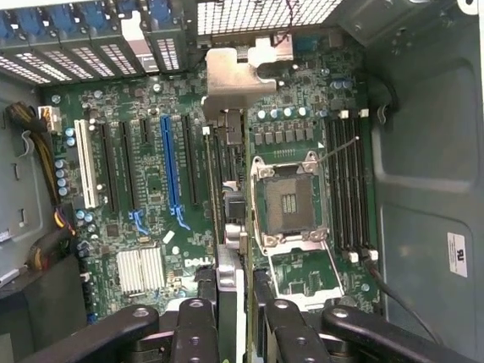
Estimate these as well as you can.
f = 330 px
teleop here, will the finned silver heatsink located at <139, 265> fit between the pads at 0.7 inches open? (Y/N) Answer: N
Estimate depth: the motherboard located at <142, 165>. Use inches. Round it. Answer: 13
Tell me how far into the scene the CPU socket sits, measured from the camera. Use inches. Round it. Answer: 13
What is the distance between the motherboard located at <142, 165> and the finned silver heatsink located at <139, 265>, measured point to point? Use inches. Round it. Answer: 4
